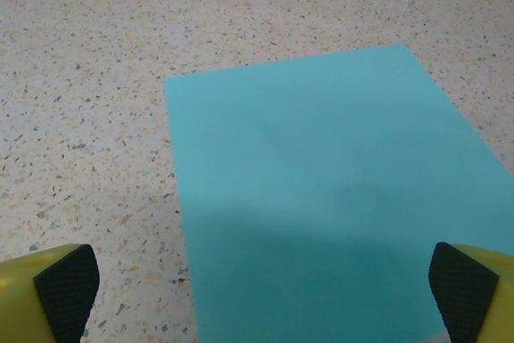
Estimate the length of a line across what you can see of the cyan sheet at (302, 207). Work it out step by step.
Physical size ≈ 19.1 cm
Edge pixels: (183, 225), (512, 177)
Apparent size = √((512 − 183)² + (225 − 177)²) = 332 px
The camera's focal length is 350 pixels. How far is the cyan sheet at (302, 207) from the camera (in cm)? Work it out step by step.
Distance from the camera = focal length × physical size ÷ apparent size = 350 × 19.1 ÷ 332 = 20.1 cm
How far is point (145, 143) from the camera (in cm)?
21.0
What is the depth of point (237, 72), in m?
0.253
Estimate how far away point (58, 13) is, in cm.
29.1
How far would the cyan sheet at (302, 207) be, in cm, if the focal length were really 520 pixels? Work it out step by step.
Distance from the camera = focal length × physical size ÷ apparent size = 520 × 19.1 ÷ 332 = 29.9 cm
